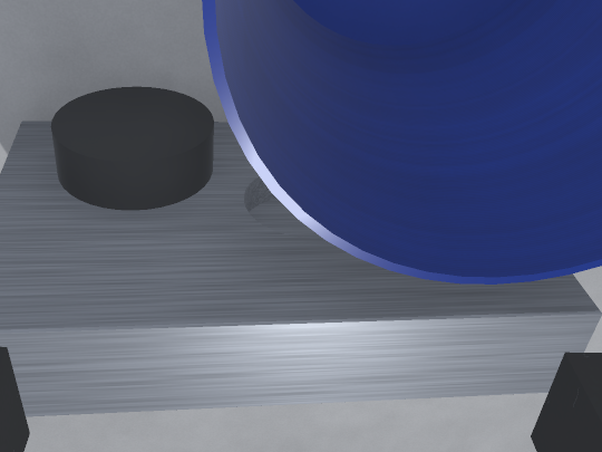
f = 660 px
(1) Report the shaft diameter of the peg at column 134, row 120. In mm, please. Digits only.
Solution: 46
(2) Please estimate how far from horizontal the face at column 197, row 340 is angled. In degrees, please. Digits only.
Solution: 0
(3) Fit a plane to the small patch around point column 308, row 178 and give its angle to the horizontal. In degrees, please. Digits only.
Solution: 82
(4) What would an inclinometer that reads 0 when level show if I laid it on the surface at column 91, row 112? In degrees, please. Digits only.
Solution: 90
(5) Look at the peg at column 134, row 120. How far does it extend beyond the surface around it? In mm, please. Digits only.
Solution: 15
